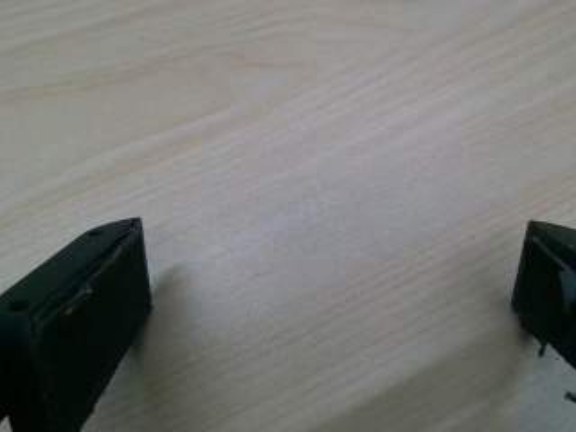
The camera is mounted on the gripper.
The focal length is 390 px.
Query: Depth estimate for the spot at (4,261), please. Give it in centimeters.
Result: 10.8 cm.
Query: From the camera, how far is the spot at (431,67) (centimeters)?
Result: 13.5 cm.
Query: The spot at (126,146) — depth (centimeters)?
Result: 12.4 cm.
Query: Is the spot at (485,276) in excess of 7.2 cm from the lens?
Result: Yes.
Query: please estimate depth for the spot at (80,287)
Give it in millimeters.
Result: 68 mm.
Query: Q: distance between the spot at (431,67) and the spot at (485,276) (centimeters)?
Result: 7.6 cm.
